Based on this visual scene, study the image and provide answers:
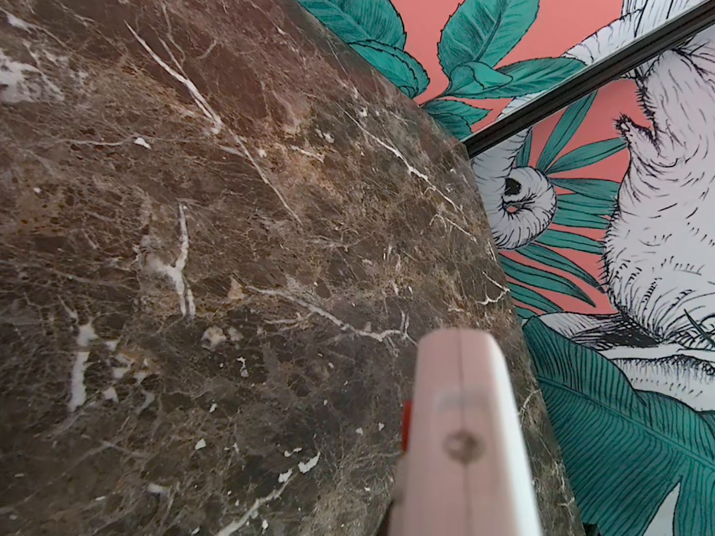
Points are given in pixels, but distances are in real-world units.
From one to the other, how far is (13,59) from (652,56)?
89.6cm

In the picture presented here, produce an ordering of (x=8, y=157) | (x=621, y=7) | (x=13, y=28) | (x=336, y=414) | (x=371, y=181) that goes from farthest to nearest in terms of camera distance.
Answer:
(x=621, y=7) → (x=371, y=181) → (x=336, y=414) → (x=13, y=28) → (x=8, y=157)

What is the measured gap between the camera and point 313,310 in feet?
1.240

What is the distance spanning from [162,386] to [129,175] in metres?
0.119

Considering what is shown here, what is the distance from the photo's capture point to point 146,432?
255 mm

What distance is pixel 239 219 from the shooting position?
0.353 m

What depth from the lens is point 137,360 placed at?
26.5cm

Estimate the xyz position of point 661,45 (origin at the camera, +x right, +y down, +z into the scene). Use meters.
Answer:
(0.556, -0.385, 0.720)

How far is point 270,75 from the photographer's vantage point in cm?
44.6

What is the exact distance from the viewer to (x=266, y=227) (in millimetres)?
371

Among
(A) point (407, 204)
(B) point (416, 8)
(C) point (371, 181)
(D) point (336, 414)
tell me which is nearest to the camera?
(D) point (336, 414)

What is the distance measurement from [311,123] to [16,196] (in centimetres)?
27.1

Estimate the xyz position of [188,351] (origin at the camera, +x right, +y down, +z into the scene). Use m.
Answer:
(-0.093, 0.045, 0.287)

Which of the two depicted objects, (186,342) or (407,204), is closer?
(186,342)

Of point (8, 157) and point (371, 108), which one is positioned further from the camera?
point (371, 108)

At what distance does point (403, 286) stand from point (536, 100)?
0.580 metres

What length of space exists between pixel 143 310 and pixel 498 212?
76.6cm

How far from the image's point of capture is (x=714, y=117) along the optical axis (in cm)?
66.6

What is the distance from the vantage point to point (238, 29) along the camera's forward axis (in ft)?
1.422

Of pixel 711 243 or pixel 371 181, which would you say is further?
pixel 711 243

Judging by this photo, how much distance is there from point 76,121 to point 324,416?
22.9 cm

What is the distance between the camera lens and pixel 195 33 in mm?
389

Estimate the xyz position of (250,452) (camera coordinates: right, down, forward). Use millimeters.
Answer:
(-61, 105, 292)
